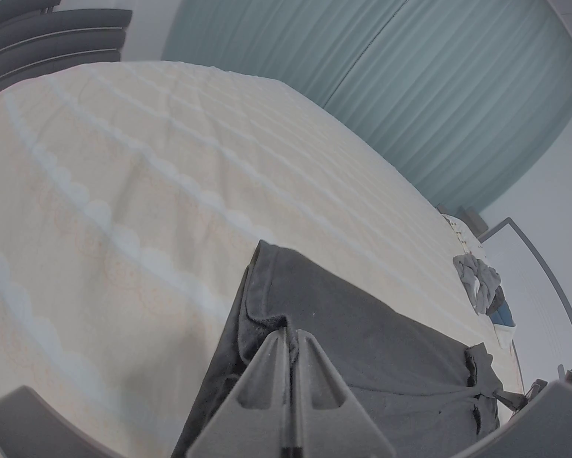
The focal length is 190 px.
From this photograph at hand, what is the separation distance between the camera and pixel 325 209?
26.0 cm

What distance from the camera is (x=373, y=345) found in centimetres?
14.9

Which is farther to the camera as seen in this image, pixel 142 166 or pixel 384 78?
pixel 384 78

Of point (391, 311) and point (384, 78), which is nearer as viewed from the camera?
point (391, 311)

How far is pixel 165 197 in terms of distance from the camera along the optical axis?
0.14 metres

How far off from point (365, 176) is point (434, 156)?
1.31 m

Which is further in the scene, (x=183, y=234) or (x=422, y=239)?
(x=422, y=239)

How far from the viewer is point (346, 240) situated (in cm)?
24.1

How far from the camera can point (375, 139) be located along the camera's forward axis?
1338mm

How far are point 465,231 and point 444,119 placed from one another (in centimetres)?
84.4

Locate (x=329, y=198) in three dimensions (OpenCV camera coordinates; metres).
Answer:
(0.066, -0.047, 0.287)

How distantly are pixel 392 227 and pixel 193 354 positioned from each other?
0.40m

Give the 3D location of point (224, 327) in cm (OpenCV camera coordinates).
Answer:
(-3.9, 6.0, 10.7)

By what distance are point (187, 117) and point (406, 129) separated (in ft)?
5.12

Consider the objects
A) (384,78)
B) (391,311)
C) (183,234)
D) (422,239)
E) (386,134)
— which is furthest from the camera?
(386,134)

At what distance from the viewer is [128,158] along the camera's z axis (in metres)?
0.14

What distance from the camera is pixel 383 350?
0.493ft

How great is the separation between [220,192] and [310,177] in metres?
0.16

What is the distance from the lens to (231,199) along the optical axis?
0.18 meters

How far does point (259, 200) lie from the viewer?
0.658 ft

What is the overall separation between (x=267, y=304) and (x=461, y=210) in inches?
84.27

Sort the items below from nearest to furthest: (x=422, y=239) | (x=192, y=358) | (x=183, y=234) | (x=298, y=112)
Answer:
(x=192, y=358) → (x=183, y=234) → (x=422, y=239) → (x=298, y=112)

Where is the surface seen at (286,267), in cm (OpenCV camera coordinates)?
(0.1, 3.1, 15.2)
